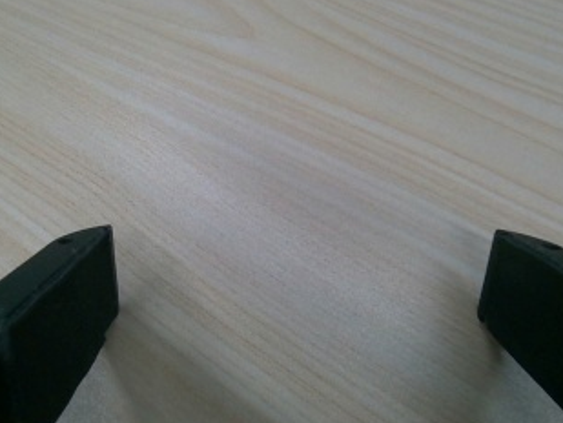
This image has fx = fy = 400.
the point at (512, 192) depth estimate: 12.1 centimetres
the point at (543, 84) range from camera: 14.2 centimetres
depth of the point at (321, 62): 14.1 centimetres
foreground pick, the point at (186, 39) vs the point at (460, 250): the point at (460, 250)
the point at (512, 223) depth from viewpoint: 11.6 centimetres
sensor-to-point at (445, 276) distance: 10.8 centimetres
range the point at (512, 223) to the point at (512, 192): 1.0 centimetres
